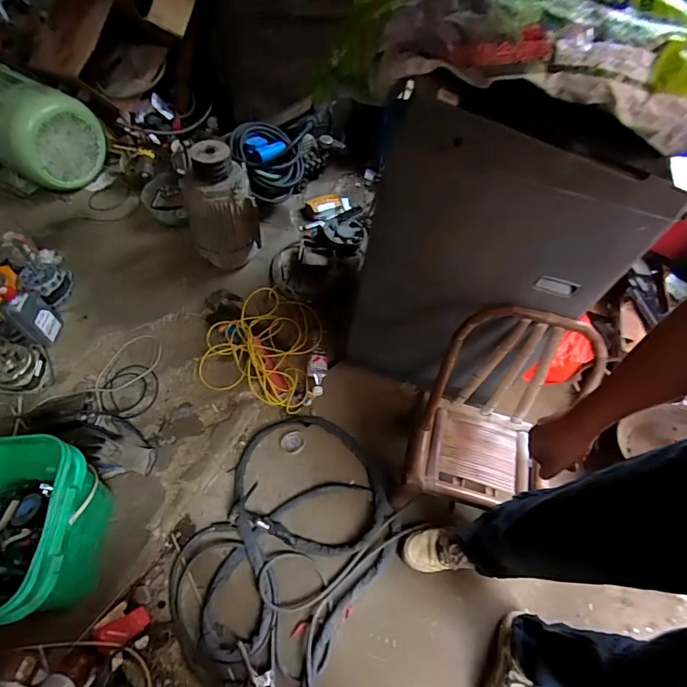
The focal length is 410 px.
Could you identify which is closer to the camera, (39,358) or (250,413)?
(39,358)

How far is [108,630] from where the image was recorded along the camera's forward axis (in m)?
0.88

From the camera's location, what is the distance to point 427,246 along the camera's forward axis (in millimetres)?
922

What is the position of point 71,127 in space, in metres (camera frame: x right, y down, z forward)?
(-0.717, -0.570, 1.083)

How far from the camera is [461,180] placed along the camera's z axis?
0.74 meters

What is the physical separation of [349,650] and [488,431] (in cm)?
63.6

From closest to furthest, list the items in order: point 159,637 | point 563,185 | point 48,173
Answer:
point 563,185 < point 159,637 < point 48,173

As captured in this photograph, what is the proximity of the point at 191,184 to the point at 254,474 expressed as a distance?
0.79 metres

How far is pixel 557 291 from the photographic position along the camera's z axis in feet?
2.79

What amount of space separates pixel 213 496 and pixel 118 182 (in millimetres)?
981

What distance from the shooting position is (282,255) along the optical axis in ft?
4.65

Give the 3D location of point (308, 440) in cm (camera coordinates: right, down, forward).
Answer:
(-10.4, 28.8, 123.0)

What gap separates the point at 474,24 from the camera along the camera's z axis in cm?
57.5

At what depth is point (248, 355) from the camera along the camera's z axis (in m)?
1.20

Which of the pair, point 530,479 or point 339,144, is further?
point 339,144

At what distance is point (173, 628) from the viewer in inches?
37.39

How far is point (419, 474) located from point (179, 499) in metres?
0.61

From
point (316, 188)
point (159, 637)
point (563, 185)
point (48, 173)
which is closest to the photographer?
point (563, 185)

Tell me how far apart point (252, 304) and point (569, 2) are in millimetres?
1015

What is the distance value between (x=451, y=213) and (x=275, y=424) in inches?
30.21

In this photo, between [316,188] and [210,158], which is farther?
[316,188]

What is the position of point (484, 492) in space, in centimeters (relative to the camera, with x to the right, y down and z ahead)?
(34.5, 36.5, 101.1)

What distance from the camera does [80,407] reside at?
1000 mm
